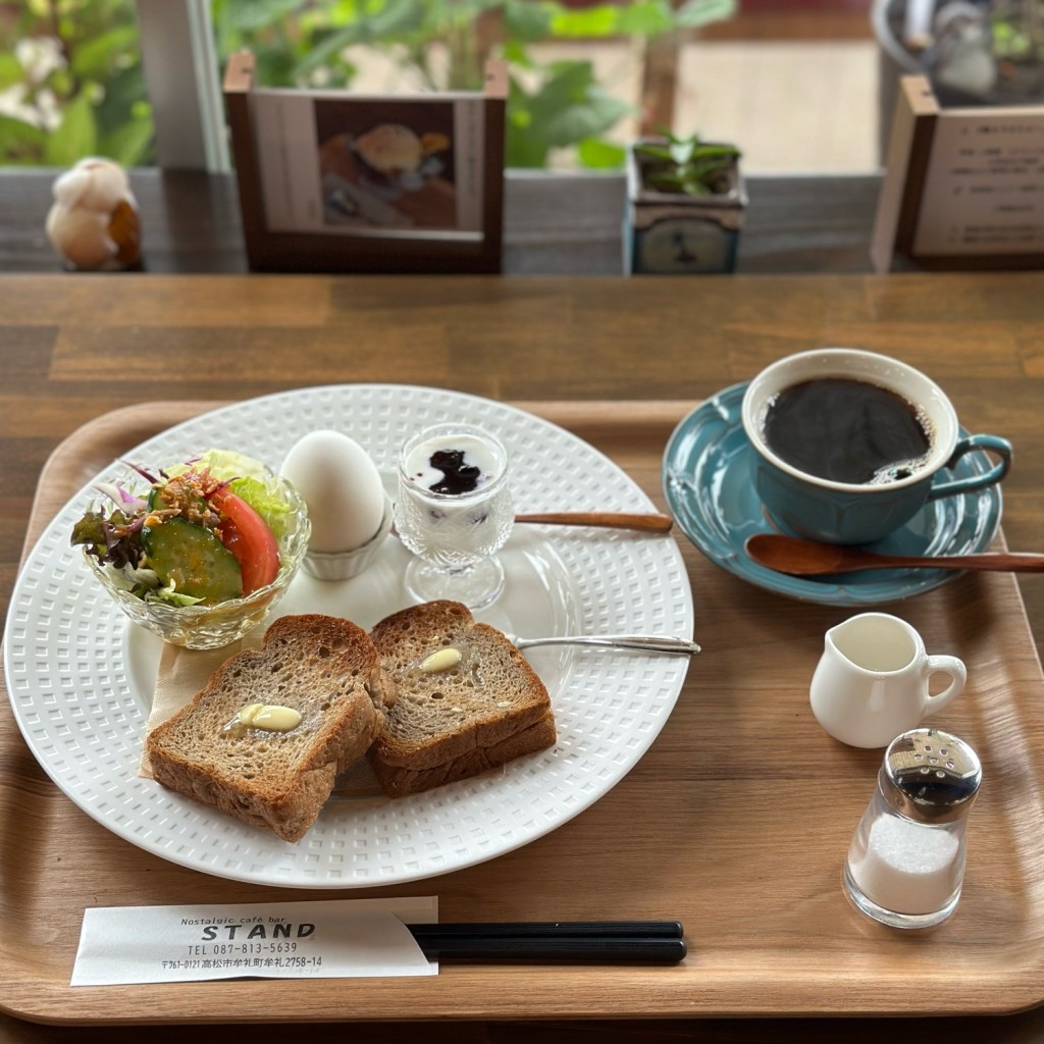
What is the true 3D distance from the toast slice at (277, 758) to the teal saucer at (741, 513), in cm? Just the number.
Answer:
24.7
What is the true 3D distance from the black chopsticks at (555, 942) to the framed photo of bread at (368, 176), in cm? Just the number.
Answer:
46.0
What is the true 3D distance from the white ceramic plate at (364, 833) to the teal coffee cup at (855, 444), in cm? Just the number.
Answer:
27.4
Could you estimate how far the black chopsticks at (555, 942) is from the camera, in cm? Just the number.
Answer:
70.3
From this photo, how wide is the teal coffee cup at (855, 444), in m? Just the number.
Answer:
0.083
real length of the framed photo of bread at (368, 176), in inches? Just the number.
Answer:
5.5
